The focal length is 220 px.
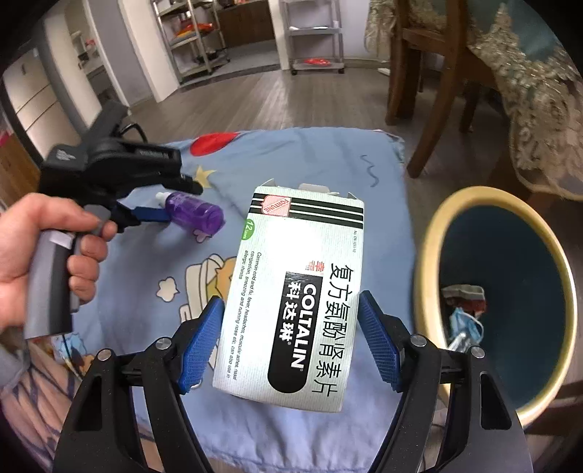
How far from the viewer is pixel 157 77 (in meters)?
1.312

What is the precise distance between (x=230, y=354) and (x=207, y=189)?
230 millimetres

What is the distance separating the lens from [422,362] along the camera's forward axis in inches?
2.35

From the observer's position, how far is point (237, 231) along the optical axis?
234 mm

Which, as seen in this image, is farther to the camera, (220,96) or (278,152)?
(220,96)

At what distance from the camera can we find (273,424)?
12.8cm

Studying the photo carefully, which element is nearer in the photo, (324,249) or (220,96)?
(324,249)

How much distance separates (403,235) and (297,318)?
14.7 cm

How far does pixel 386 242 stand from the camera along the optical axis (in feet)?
0.654

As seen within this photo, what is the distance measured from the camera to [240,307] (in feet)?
0.367

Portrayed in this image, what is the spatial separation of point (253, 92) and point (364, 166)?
1140mm

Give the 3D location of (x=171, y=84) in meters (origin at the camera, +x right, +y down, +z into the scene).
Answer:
(-1.145, -1.483, 1.509)

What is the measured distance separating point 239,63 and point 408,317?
8.026 feet

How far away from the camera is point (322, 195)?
138 millimetres

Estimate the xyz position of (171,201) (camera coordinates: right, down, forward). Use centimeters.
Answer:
(-14.7, -4.8, 24.2)

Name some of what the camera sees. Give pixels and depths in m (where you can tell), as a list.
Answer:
- round bin (510, 291)
- bottle (192, 213): 0.227 m
- white medicine box (295, 291): 0.113 m

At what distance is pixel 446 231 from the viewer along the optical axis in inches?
6.77

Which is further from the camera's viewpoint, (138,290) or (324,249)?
(138,290)
